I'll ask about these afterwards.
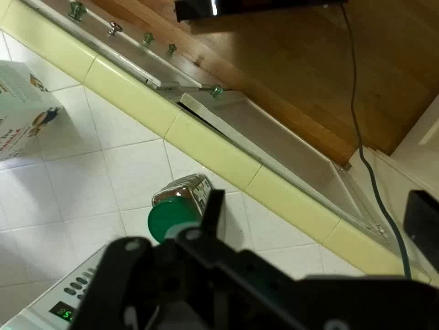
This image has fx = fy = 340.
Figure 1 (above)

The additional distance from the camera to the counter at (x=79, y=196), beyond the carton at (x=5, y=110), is fourteen centimetres.
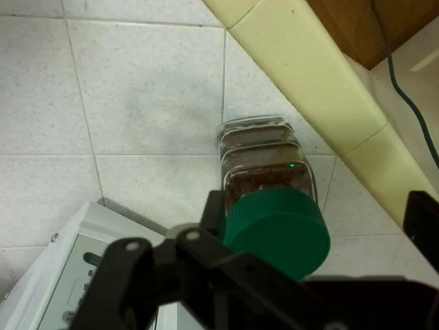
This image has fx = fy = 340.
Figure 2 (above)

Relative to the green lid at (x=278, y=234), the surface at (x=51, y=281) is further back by three centimetres.
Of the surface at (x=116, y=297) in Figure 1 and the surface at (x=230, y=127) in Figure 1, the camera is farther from the surface at (x=230, y=127) in Figure 1.
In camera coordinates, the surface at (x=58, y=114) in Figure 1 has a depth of fifty-eight centimetres.
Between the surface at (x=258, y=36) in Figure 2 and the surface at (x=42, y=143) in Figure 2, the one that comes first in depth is the surface at (x=258, y=36) in Figure 2.
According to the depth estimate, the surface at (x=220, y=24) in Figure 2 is twenty-four centimetres from the camera.
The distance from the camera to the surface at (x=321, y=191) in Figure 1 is fifty-six centimetres.
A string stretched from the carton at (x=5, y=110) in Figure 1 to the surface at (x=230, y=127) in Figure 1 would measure thirty-one centimetres.
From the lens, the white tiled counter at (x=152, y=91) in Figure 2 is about twenty-six centimetres away.
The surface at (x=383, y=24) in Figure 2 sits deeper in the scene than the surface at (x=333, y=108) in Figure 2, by eighty centimetres.
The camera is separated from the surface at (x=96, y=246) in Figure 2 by twenty-six centimetres.
